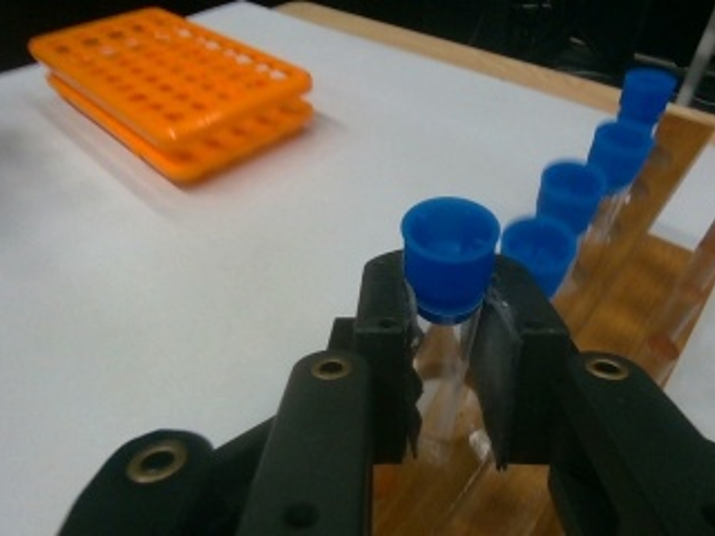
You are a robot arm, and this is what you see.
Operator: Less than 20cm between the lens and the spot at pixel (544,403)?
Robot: yes
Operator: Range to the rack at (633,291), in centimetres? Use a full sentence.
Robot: The rack at (633,291) lies at roughly 23.3cm from the camera.
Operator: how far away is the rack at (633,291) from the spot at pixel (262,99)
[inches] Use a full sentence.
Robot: The straight-line distance between the spot at pixel (262,99) and the rack at (633,291) is 10.4in.
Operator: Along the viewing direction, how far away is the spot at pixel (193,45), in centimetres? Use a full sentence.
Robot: The spot at pixel (193,45) has a depth from the camera of 41.8cm.
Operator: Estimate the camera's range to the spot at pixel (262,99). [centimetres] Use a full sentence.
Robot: From the viewpoint of this photo, the spot at pixel (262,99) is 34.3cm away.
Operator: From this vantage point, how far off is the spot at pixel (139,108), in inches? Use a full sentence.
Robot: The z-distance from the camera to the spot at pixel (139,108) is 13.2in.
